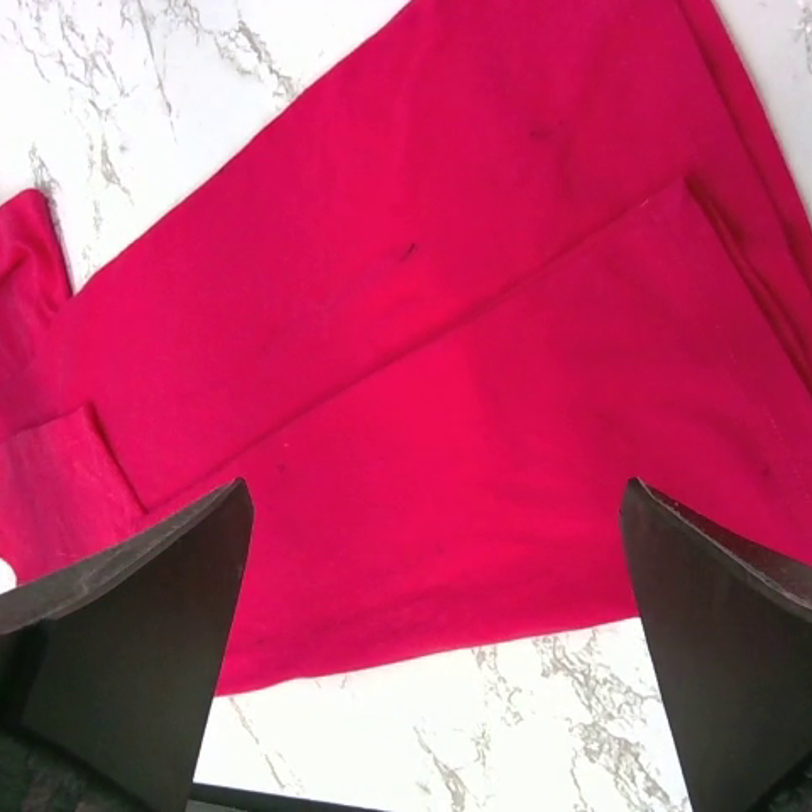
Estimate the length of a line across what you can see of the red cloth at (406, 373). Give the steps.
Physical size ~ 29.2 cm
Endpoints: (351, 56), (454, 646)
Apparent size = sqrt((454 - 351)**2 + (646 - 56)**2) = 599 px
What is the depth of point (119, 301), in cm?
43.9
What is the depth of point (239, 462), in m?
0.40
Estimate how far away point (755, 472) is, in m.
0.24
